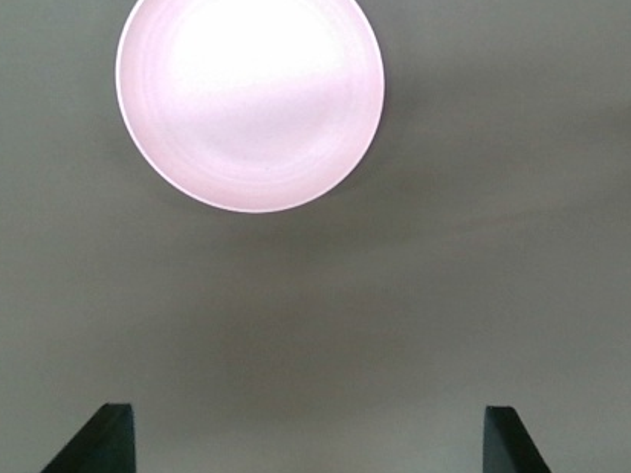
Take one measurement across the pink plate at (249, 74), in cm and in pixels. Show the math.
Real span ≈ 19.7 cm
Opposite edges: (118, 79), (382, 79)
Span in the image = 382 − 118 = 264 px
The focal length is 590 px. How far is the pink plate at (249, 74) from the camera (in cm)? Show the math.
Distance = focal length × real span ÷ span in the image = 590 × 19.7 ÷ 264 = 44.0 cm
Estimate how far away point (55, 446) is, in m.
0.56
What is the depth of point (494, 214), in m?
0.51
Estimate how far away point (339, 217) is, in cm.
50.6
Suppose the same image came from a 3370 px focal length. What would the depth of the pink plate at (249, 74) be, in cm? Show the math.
Distance = focal length × real span ÷ span in the image = 3370 × 19.7 ÷ 264 = 251.5 cm
